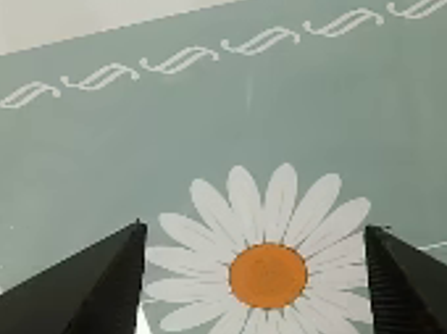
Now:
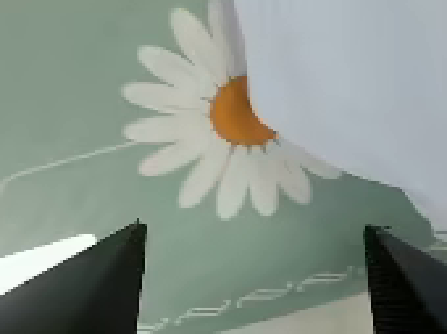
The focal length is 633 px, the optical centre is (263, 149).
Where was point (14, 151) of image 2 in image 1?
hidden
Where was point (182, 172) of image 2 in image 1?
[202, 329]
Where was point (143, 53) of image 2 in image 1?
[164, 220]
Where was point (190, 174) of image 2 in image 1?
[209, 332]
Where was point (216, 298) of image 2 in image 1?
out of view
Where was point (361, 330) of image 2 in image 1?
out of view
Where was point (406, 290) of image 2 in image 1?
on the gripper
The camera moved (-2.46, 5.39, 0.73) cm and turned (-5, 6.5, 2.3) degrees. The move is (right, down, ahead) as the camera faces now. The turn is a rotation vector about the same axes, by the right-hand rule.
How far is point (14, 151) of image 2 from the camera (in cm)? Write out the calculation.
Match in image 1: hidden, so can't triangulate
Estimated depth ≈ 29.6 cm
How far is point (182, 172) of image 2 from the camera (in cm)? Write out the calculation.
Match in image 1: (202, 329)
Lens distortion: small
With the camera's turn undone = (202, 329) rotated by (5, -6.5, -2.3) degrees = (137, 277)
Disparity in y = 277 − 172 = 105 px
Pixels from centre = 277 − 149 = 128 px
Depth = (focal length × move down − pixels from centre × move ahead) / disparity = (633 × 5.39 − 128 × 0.73) / 105 = (3411.87 − 93.44) / 105 = 3318.43 / 105 = 31.6 cm
